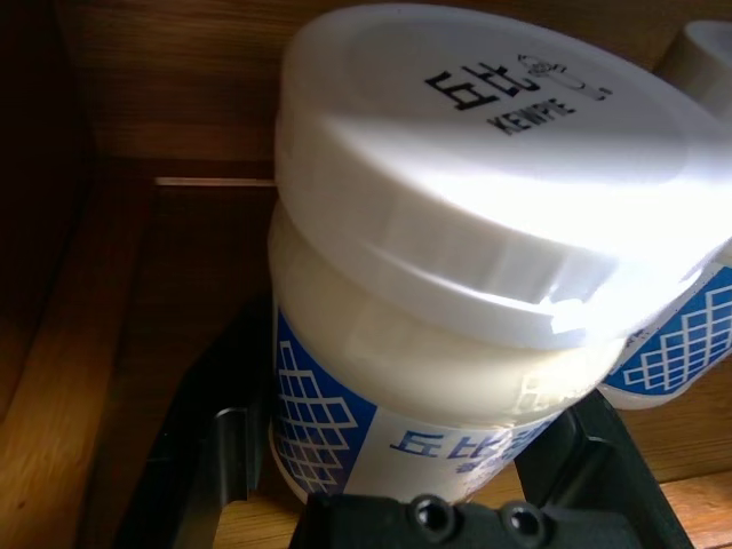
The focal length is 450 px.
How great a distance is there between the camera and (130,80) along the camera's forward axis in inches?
6.44

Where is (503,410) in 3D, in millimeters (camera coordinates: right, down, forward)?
(19, 18, 60)

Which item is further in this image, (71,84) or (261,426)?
(71,84)

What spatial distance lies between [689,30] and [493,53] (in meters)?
0.06

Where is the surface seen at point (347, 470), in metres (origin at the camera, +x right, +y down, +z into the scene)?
(-0.003, 0.033, 0.077)

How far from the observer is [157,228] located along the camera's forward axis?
170 mm

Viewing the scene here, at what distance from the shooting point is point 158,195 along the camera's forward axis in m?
0.18

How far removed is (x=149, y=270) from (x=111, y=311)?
0.067ft

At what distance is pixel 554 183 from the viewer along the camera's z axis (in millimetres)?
47

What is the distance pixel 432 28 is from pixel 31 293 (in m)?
0.13

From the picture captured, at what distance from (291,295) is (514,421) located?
3.6cm

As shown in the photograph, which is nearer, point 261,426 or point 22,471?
point 261,426

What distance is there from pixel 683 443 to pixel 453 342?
131 mm

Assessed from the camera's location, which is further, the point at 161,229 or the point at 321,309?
the point at 161,229

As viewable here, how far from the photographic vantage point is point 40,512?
10.1cm

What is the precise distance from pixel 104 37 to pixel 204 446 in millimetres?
152

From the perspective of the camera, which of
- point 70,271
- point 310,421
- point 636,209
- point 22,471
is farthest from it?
point 70,271

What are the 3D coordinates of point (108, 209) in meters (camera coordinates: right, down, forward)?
(-0.098, -0.025, 0.171)

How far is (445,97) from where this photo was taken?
0.182ft

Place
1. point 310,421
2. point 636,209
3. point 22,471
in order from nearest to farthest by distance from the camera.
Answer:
point 636,209 → point 310,421 → point 22,471

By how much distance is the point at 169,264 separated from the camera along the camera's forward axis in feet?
0.52

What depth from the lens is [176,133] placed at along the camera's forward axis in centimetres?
18.2

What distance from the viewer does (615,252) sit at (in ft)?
0.15
